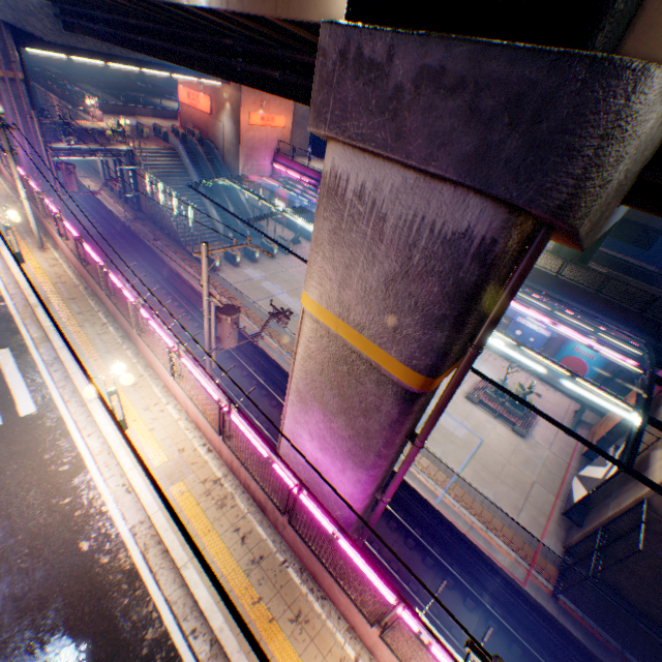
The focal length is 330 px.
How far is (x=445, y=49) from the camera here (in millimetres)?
3617

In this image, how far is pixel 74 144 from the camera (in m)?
28.1

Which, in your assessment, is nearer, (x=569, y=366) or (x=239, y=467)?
(x=239, y=467)

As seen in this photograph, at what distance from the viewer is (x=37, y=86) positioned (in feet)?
151

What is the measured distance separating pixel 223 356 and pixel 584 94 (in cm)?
2178

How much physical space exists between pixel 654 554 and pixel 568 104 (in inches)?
689

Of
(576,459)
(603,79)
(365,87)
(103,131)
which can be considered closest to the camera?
(603,79)

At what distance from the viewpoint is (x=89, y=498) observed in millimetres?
7836

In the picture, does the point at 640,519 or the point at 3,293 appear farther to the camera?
the point at 3,293

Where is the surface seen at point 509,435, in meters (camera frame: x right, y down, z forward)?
(10.71, 6.30, 19.86)

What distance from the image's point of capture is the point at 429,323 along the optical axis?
196 inches

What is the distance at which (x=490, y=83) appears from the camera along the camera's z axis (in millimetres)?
3439

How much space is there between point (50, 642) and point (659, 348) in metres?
28.3

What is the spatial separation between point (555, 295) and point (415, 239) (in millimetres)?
22424

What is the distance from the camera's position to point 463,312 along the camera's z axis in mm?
4688

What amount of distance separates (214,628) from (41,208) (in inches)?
707

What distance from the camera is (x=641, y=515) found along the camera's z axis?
11.5m

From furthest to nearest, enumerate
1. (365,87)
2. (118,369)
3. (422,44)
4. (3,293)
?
(3,293) > (118,369) > (365,87) > (422,44)

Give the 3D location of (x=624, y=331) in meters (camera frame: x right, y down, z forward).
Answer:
(18.05, 0.03, 20.38)

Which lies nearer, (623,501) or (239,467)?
(239,467)

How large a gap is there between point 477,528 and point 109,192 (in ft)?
150

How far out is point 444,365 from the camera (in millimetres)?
5336

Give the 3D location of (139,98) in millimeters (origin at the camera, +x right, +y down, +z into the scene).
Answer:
(-31430, -38038, 54219)
